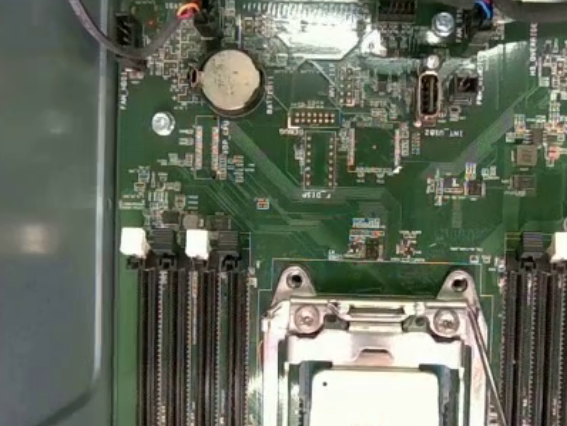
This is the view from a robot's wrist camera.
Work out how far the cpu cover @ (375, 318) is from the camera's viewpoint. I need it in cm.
18.3 cm
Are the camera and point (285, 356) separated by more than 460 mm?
no
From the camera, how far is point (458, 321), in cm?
18.0 cm
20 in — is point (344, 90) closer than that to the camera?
yes
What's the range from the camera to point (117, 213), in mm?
201 mm
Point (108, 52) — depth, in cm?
19.7 cm
